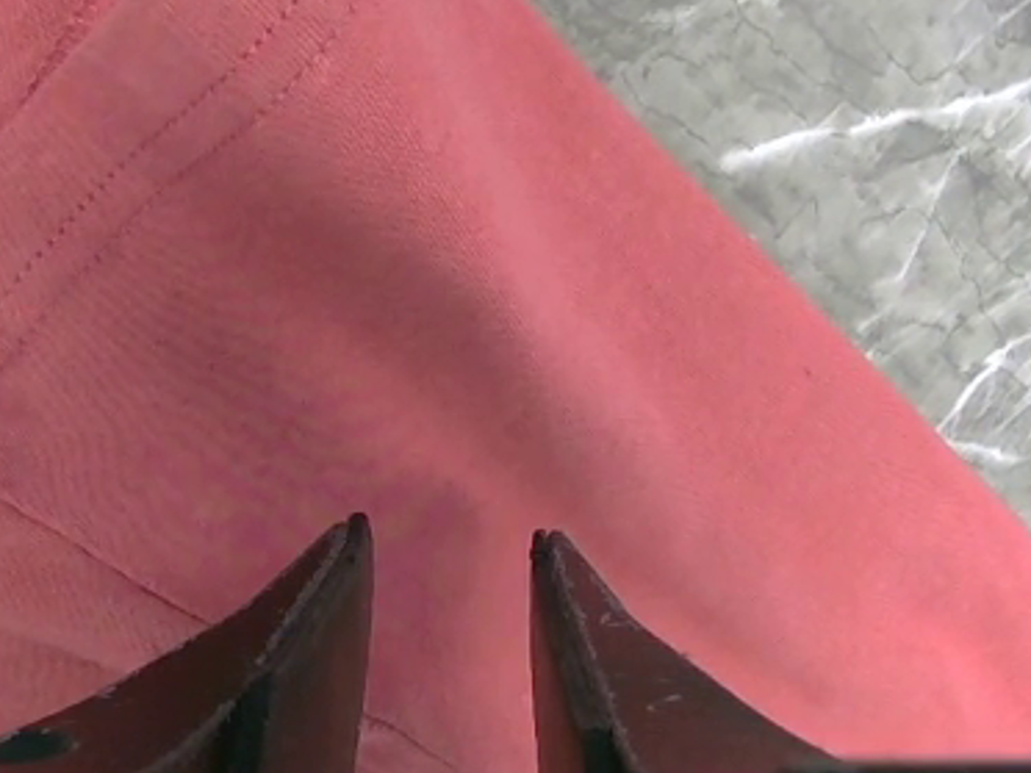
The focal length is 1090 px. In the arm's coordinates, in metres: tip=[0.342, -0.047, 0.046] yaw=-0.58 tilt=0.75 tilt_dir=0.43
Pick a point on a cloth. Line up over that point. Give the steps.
Cloth: at (198, 223)
Spot straight below the gripper: (378, 490)
Gap right in the image ≈ -0.026 m
Gap up in the image ≈ 0.044 m
Image right, in the arm's axes = (cos(yaw), sin(yaw)) = (cos(-0.58), sin(-0.58)) = (0.836, -0.548)
Image up, in the arm's axes = (-sin(yaw), cos(yaw)) = (0.548, 0.836)
Move = gap right × image right + gap up × image up = -0.026 × (0.836, -0.548) + 0.044 × (0.548, 0.836) = (0.002, 0.051) m
New position = tip + move = (0.342, -0.047) + (0.002, 0.051) = (0.344, 0.004) m
Distance to move = √(0.002² + 0.051²) = 0.051 m
Lined up before the move (within 0.02 m)? 0.051 ≥ 0.02, so no
